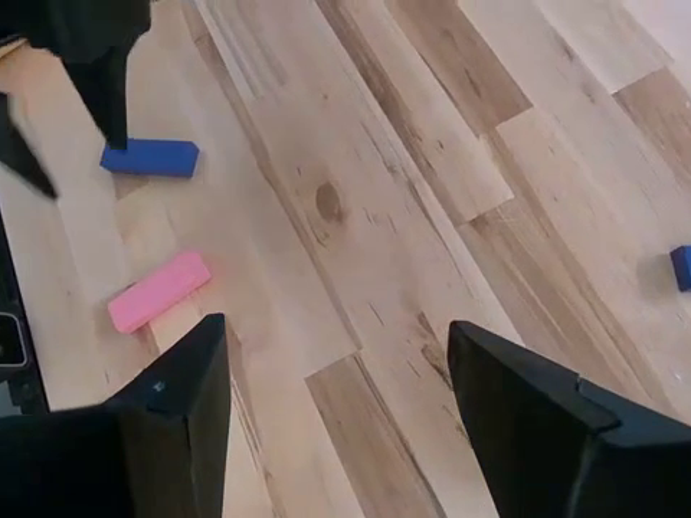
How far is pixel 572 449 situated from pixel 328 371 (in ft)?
0.813

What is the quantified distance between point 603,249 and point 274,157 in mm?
230

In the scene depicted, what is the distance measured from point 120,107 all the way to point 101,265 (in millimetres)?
137

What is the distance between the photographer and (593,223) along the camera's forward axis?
0.296m

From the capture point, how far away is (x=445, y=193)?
1.043 feet

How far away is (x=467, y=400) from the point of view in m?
0.098

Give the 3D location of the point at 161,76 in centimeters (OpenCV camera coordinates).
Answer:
(-15.5, -15.4, 38.8)

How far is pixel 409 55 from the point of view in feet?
1.144

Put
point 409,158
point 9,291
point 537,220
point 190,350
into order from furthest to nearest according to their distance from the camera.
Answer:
point 9,291 > point 409,158 > point 537,220 > point 190,350

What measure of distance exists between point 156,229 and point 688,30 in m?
0.394

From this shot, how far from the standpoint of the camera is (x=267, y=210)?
0.339 metres

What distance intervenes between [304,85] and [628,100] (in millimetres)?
224

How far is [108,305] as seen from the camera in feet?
1.078

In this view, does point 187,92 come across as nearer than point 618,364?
No

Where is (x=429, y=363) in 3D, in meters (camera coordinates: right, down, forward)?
(0.052, 0.065, 0.293)

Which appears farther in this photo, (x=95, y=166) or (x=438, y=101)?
(x=95, y=166)

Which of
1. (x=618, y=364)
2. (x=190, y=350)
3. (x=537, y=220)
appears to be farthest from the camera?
(x=537, y=220)

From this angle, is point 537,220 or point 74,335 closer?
point 537,220

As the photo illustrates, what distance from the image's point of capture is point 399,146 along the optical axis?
0.333 metres

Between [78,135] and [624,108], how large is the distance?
0.417 metres

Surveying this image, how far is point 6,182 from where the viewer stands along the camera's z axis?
15.43 inches

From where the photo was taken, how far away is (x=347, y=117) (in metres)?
0.346

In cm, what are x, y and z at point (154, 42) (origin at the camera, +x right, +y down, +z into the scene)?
(-16.6, -18.8, 39.8)
